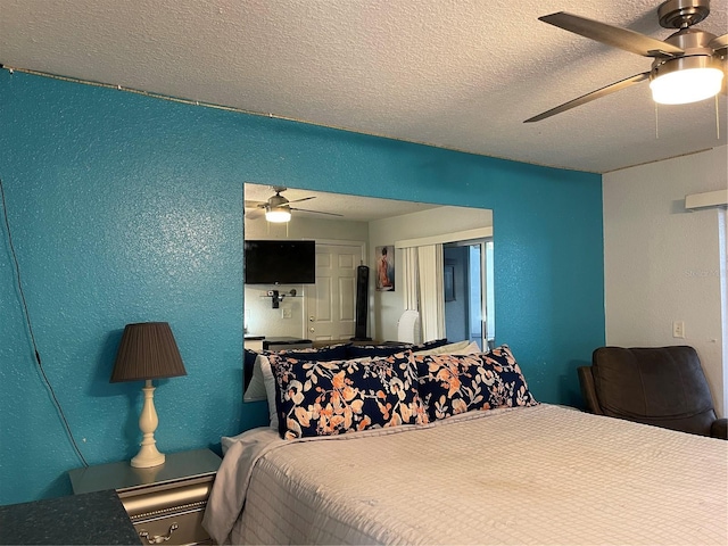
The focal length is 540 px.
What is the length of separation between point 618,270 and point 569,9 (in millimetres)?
2730

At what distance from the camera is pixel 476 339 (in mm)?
3482

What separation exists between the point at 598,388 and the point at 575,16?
2513mm

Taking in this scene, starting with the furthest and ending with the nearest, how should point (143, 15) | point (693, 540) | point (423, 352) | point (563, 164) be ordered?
point (563, 164) → point (423, 352) → point (143, 15) → point (693, 540)

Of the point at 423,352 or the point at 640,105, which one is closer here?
the point at 640,105

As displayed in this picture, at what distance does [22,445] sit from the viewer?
2.16 meters

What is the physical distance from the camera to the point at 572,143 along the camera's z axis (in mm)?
3291

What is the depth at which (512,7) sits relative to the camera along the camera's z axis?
172 centimetres

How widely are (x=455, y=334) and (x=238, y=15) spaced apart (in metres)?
2.27

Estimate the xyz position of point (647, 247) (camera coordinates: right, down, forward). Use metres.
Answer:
(2.02, -0.18, 3.84)

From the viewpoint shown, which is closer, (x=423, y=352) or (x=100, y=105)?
(x=100, y=105)

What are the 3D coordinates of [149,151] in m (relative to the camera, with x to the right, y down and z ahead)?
(-0.97, -0.55, 2.44)

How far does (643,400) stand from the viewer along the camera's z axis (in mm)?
3281

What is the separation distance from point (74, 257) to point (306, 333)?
1.16 m

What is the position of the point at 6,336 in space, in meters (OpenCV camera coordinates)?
(-1.42, 0.25, 2.14)

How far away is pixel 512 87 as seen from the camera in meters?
2.38

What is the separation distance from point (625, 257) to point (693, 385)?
104cm

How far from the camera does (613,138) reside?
10.4 ft

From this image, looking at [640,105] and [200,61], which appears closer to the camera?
[200,61]

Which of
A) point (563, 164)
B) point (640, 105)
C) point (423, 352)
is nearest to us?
point (640, 105)

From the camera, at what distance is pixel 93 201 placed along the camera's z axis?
2.32m

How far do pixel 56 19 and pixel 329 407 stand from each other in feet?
5.84

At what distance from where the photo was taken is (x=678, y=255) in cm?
365
